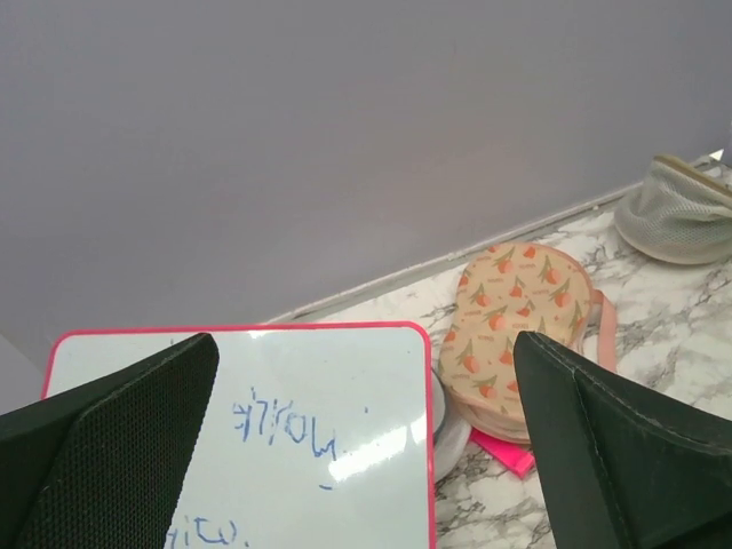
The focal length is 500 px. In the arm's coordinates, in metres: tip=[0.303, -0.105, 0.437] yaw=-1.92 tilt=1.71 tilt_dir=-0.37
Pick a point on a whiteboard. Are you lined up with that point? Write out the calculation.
Whiteboard: pixel (308, 475)
Where the gripper would land, going straight down: below the image
Offset right in the image ≈ -0.115 m
Offset up in the image ≈ 0.126 m
Image right, in the arm's axes = (cos(yaw), sin(yaw)) = (cos(-1.92), sin(-1.92)) = (-0.342, -0.940)
Image up, in the arm's axes = (-sin(yaw), cos(yaw)) = (0.940, -0.342)
Move = offset right × image right + offset up × image up = -0.115 × (-0.342, -0.940) + 0.126 × (0.940, -0.342) = (0.158, 0.065) m
Target = tip + move = (0.303, -0.105) + (0.158, 0.065) = (0.461, -0.040) m
Distance to move = √(0.158² + 0.065²) = 0.171 m
Lined up (within 0.02 m)? 0.171 ≥ 0.02, so no
